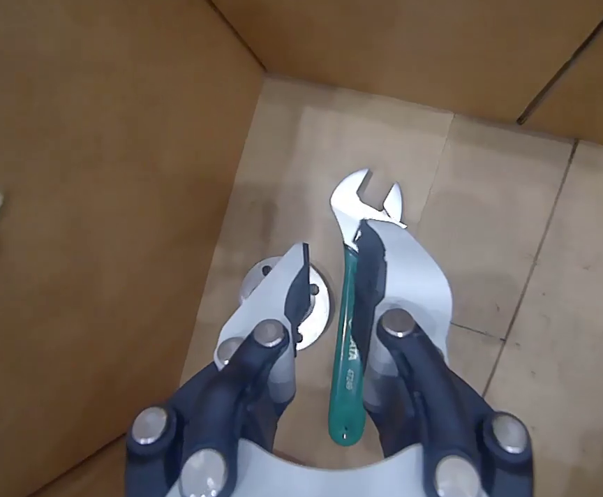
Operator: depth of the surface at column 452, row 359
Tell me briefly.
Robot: Roughly 172 millimetres from the viewpoint.
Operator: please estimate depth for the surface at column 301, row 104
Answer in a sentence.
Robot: I'd say 198 millimetres.
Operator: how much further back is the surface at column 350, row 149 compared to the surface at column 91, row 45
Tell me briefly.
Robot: By about 81 millimetres.
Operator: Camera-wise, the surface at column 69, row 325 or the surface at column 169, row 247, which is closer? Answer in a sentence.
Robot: That would be the surface at column 69, row 325.
